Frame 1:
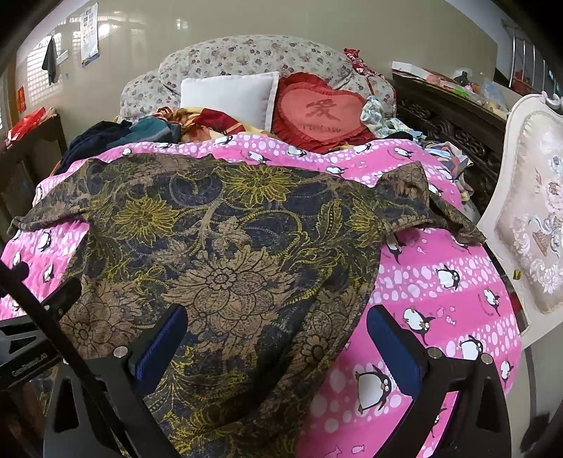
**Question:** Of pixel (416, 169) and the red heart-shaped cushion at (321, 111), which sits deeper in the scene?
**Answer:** red heart-shaped cushion at (321, 111)

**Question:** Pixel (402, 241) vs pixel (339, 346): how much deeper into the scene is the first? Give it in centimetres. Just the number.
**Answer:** 14.2

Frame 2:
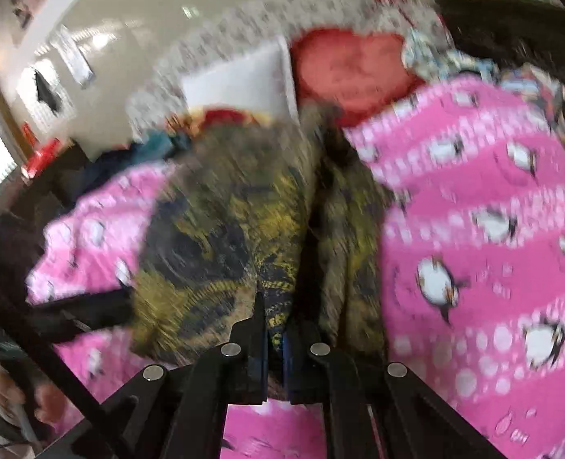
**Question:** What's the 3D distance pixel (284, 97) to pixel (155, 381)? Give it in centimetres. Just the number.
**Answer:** 73.9

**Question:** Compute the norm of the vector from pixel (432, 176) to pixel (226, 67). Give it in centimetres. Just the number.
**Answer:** 72.3

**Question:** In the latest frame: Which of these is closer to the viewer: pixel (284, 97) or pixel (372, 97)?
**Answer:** pixel (372, 97)

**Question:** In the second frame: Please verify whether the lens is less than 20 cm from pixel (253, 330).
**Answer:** Yes

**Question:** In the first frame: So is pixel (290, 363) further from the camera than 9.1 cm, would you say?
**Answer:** Yes

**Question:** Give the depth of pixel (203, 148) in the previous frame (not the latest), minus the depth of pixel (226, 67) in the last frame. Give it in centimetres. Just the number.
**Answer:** -17.9

